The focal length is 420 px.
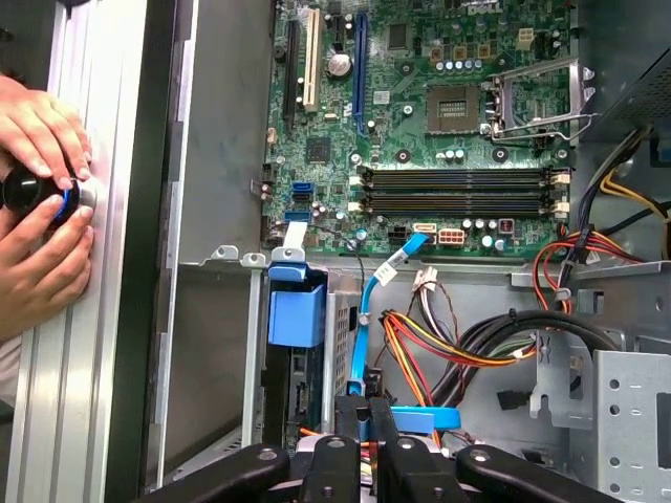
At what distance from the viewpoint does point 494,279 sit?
32.7cm

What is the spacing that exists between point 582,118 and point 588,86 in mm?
22

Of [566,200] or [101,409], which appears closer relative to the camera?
[566,200]

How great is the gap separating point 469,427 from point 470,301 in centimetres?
10.0

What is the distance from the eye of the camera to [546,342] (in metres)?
0.267

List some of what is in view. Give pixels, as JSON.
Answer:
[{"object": "flat blue cable", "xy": [367, 304]}]

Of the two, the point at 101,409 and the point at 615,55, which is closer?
the point at 615,55

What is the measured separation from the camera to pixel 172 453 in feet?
0.765

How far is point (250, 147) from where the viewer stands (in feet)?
1.136

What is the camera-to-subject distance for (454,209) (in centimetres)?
32.3

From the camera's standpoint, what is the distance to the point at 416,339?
0.268 metres

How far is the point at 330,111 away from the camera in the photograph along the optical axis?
359 millimetres

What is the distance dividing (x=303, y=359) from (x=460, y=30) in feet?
0.966

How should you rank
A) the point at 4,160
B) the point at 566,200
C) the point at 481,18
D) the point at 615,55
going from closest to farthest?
the point at 615,55 < the point at 566,200 < the point at 481,18 < the point at 4,160

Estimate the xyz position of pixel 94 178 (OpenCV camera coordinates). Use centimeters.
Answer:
(-25.1, -8.2, 42.8)

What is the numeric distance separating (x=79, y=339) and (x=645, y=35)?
512 mm

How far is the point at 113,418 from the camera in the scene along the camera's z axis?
0.202m

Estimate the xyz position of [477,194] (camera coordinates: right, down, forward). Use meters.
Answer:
(0.110, -0.049, 0.321)
